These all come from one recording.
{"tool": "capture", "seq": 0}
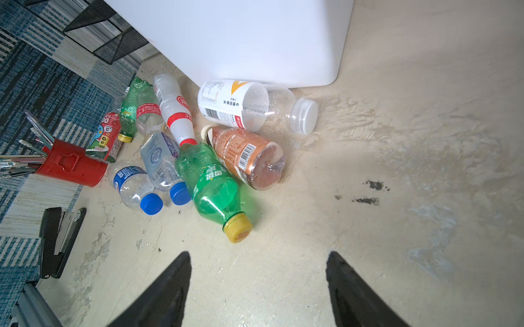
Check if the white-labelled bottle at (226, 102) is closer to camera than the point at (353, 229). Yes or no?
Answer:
No.
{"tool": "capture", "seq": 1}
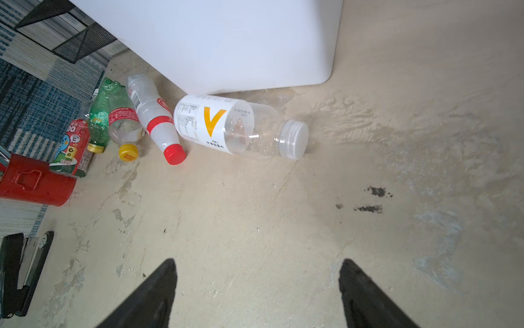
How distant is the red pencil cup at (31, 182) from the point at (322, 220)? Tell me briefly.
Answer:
roughly 593 mm
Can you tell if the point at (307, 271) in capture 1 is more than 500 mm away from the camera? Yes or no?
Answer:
No.
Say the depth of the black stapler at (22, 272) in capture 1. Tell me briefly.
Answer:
Roughly 415 mm from the viewpoint.
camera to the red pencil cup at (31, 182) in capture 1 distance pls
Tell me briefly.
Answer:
Roughly 424 mm.
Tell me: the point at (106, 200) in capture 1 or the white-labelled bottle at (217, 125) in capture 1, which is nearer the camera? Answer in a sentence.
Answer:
The white-labelled bottle at (217, 125) in capture 1 is in front.
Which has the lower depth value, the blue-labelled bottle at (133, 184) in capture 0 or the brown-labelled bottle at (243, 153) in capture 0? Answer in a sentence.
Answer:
The nearer one is the brown-labelled bottle.
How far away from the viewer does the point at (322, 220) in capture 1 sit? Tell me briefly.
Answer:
Approximately 218 mm.
